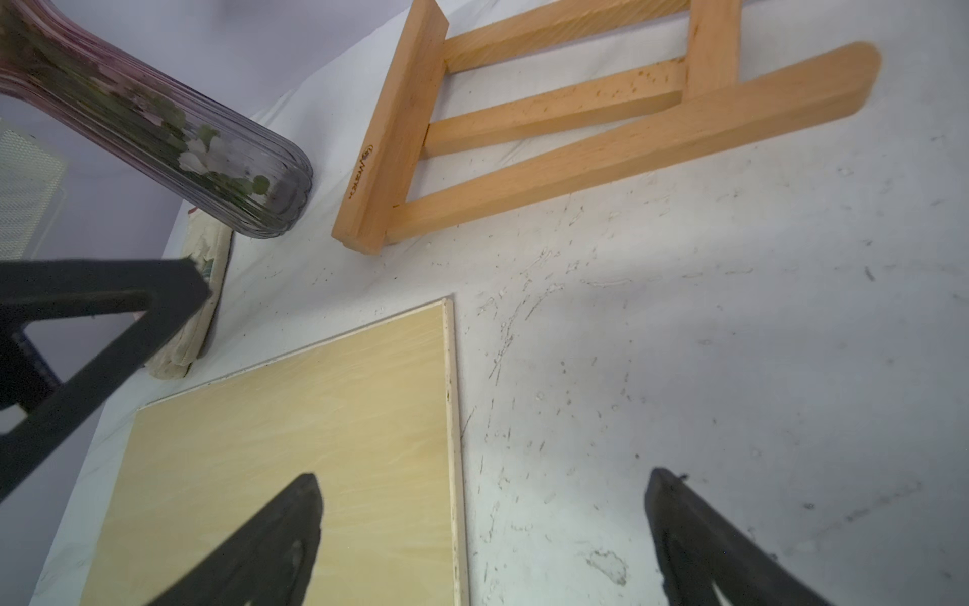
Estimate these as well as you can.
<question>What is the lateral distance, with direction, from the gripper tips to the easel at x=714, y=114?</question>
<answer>0.093 meters right</answer>
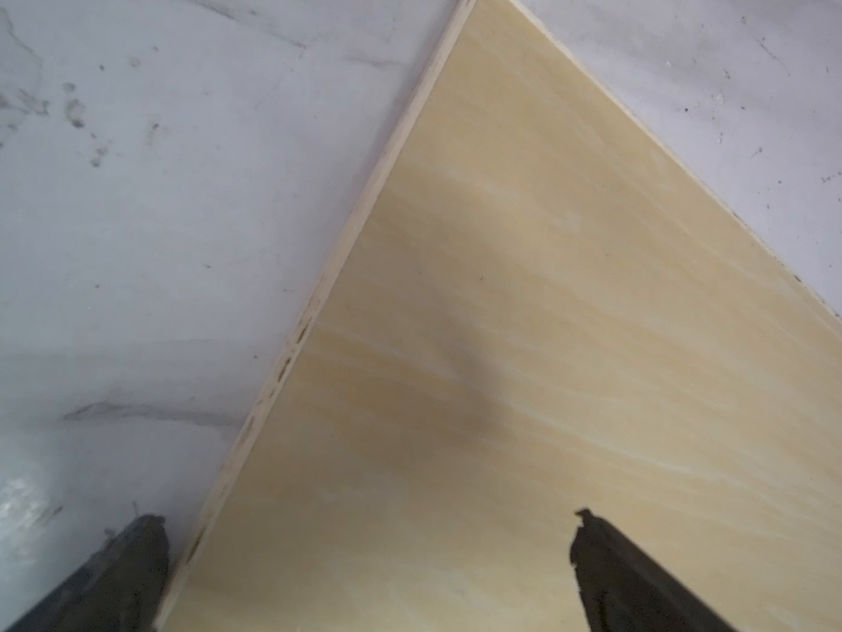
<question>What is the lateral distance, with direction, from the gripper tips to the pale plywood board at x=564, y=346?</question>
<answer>0.059 meters right</answer>
